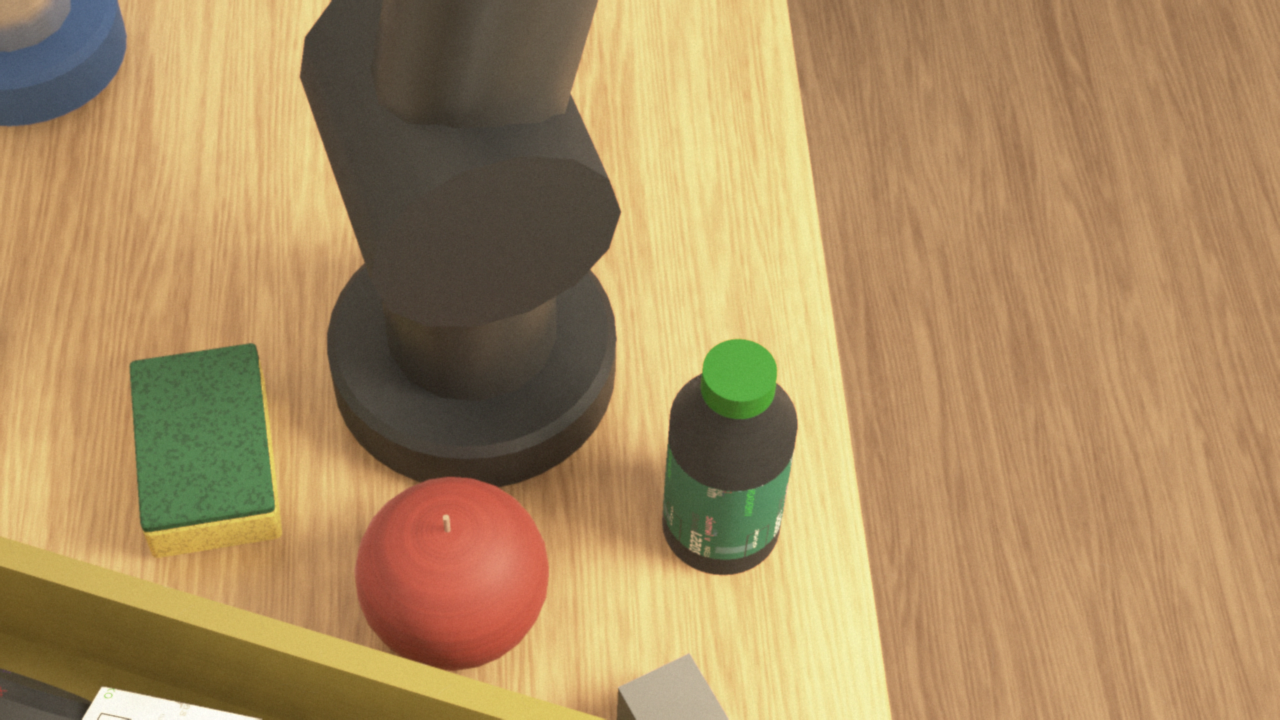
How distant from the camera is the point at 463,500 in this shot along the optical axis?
2.608 ft

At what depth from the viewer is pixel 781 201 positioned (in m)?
0.98

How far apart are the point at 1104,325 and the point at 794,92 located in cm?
76.8

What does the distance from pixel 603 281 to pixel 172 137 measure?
0.24 metres

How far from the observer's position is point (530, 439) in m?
0.86

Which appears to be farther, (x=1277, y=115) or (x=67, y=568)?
(x=1277, y=115)

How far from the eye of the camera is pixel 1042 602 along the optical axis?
5.095 feet

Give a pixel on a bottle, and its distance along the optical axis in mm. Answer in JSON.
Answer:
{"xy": [728, 461], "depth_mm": 786}

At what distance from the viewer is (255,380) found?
0.88 meters

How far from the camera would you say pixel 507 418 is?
2.827 feet

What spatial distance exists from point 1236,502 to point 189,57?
97.6 centimetres

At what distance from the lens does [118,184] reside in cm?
97.4

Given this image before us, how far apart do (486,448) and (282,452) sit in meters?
0.10

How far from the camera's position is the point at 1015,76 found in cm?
186.8

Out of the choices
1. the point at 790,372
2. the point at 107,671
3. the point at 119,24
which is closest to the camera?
the point at 107,671

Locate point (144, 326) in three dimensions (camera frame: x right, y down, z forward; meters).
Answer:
(-0.236, -0.016, 0.927)

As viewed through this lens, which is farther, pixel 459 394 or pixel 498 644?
pixel 459 394

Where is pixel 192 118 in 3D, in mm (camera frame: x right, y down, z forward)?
(-230, -124, 1000)
